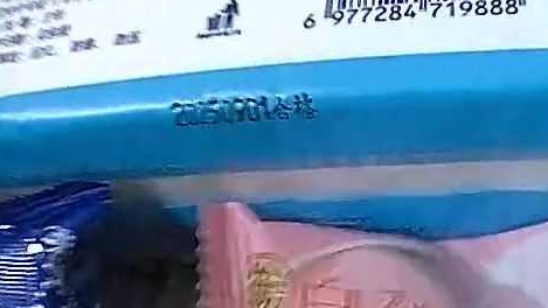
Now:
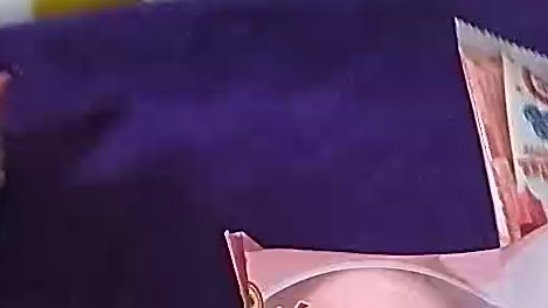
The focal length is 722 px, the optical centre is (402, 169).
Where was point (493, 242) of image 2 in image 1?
out of view
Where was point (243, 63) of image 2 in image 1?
out of view
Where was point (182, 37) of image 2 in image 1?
out of view
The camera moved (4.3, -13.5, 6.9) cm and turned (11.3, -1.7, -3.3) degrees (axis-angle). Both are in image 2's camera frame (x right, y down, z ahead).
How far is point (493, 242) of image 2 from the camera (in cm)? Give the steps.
Match in image 1: out of view, so can't triangulate
Depth ~ 19.7 cm
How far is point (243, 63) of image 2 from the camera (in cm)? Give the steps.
Match in image 1: out of view, so can't triangulate
Depth ~ 24.9 cm
